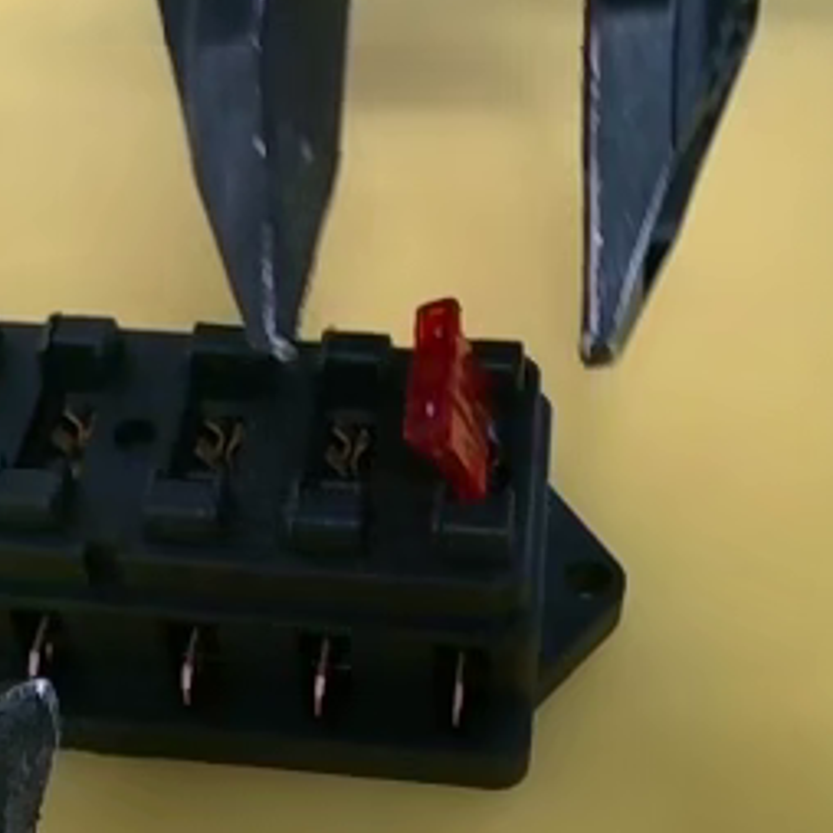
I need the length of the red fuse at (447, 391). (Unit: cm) approximately 2.0 cm
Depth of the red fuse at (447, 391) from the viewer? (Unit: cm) approximately 13.7 cm
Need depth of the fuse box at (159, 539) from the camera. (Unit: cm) approximately 13.7 cm
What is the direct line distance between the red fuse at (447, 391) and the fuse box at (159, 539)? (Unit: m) approximately 0.034 m
